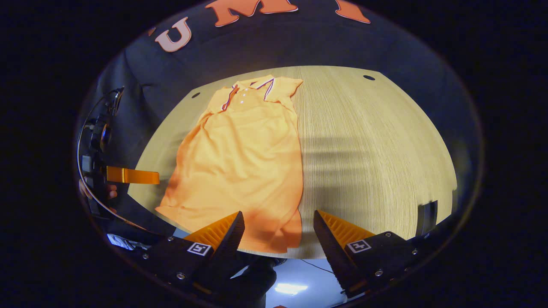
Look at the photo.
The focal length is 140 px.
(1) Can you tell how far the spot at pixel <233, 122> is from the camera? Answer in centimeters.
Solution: Approximately 28.2 cm.
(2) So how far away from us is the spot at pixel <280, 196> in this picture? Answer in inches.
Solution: 6.9 in.
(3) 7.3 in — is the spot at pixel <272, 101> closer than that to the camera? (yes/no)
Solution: no
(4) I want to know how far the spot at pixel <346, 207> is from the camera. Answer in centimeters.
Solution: It's 15.1 cm away.
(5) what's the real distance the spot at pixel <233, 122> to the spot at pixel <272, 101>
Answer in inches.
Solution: Estimated: 4.2 in.
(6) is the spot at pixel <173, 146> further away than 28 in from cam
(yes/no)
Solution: no
